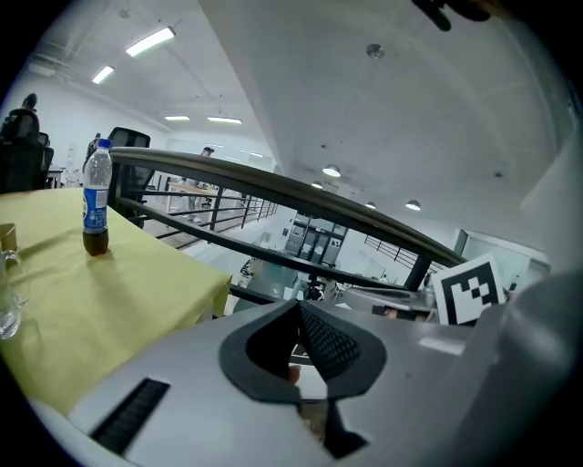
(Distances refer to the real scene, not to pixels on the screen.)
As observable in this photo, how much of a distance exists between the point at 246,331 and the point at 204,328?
0.026 meters

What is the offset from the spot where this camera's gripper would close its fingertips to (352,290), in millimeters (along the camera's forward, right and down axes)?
(64, 72, 29)

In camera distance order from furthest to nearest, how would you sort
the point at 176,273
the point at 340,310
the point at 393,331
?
the point at 176,273
the point at 340,310
the point at 393,331

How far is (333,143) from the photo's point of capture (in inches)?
133.50

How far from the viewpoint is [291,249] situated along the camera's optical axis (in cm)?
730.1

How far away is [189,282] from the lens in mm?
225

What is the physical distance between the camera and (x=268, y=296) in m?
0.475

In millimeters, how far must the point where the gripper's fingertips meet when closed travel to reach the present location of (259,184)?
327

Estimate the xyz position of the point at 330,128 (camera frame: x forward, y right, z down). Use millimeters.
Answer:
(2823, 872, -2509)

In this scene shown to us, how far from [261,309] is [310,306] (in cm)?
3.6

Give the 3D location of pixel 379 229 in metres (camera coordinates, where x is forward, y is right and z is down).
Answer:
(0.390, 0.266, -0.006)

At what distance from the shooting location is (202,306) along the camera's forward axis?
0.195 meters

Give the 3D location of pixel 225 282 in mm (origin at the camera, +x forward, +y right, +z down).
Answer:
(277, -153, 114)

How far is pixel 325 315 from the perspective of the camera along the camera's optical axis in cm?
8.1

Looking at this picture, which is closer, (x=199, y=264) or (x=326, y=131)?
(x=199, y=264)

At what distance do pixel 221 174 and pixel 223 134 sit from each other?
17.590 feet

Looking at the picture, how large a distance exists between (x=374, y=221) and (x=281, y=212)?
6.648m

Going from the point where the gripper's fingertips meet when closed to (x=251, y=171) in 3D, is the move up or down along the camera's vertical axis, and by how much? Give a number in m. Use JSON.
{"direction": "up", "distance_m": 0.221}

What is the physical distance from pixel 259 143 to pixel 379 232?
513.2 cm

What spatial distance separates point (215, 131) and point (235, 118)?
1.287 m

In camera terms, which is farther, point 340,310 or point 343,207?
point 343,207

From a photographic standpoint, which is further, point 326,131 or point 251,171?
point 326,131

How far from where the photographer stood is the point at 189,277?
0.236 metres

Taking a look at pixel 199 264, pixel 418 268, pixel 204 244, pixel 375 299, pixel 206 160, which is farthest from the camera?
pixel 204 244

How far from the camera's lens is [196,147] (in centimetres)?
397.0

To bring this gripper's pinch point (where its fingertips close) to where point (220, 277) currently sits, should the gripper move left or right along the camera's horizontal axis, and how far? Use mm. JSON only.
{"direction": "left", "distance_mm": 174}

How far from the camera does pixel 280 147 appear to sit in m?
3.297
